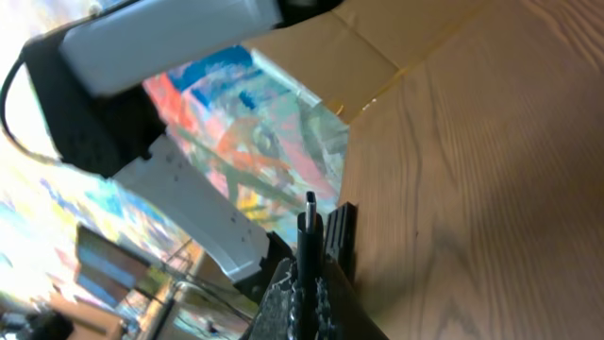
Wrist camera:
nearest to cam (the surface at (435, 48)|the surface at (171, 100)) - the surface at (435, 48)
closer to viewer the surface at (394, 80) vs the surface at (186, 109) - the surface at (394, 80)
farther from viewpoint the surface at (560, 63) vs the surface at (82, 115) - the surface at (560, 63)
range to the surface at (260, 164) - 110.7 centimeters
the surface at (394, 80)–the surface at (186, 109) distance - 65.1 centimeters
